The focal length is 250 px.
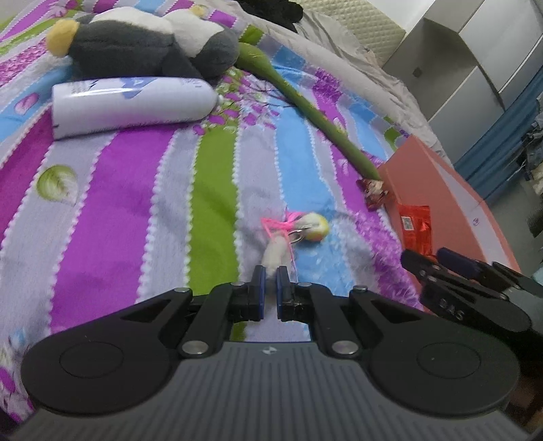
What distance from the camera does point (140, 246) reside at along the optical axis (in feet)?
0.590

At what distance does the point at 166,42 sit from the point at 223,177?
22.3 centimetres

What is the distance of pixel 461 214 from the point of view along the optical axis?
26.7 centimetres

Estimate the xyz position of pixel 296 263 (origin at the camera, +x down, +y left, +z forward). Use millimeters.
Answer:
(49, -25, 249)

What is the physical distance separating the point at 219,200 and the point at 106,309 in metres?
0.148

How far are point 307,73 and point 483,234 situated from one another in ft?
2.058

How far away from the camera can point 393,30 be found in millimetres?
1494

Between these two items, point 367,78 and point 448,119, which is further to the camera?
point 448,119

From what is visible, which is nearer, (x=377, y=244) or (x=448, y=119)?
(x=377, y=244)

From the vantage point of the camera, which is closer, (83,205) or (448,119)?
(83,205)

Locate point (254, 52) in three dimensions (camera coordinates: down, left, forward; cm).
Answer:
(-36.6, 3.9, 49.1)

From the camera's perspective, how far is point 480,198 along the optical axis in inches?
19.77

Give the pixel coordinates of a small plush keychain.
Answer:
[307, 228]

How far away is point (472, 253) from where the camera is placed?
0.235 metres

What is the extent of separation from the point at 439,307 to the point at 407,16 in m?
2.405

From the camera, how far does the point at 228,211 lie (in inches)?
9.64

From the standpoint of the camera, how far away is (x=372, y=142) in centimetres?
58.5

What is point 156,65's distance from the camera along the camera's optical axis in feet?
0.936
